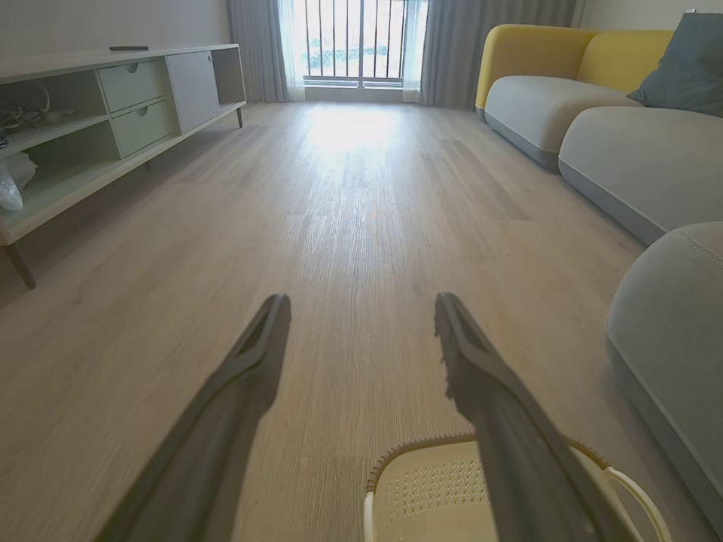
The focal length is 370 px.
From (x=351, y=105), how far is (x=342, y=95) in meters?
0.280

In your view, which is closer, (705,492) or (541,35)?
(705,492)

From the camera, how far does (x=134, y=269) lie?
39.69 inches

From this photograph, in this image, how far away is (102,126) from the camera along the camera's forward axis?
1154 millimetres

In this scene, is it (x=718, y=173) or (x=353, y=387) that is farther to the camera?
(x=718, y=173)

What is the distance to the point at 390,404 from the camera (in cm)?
65.9

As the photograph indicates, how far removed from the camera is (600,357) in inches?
30.21

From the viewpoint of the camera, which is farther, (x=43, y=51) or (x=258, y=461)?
(x=43, y=51)

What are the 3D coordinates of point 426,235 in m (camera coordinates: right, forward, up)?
(0.209, 1.185, 0.116)

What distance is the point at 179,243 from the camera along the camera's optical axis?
44.40 inches

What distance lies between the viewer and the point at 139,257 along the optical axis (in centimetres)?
106.0

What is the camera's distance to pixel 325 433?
24.20 inches

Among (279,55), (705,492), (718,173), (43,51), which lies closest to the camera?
(705,492)

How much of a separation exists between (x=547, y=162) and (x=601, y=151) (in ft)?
1.369

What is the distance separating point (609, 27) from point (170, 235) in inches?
120.42

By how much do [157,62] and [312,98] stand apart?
2092 mm

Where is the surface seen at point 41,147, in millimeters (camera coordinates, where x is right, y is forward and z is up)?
(-1027, 1166, 398)

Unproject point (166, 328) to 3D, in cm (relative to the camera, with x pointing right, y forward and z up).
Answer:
(-42.9, 82.3, -12.6)

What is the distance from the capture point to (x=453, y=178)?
1.628 meters

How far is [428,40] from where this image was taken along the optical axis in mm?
2957

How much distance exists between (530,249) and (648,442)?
0.630 m

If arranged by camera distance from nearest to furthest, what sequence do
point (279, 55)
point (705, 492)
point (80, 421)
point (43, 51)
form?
point (705, 492), point (80, 421), point (43, 51), point (279, 55)

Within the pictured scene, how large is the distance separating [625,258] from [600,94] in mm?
956
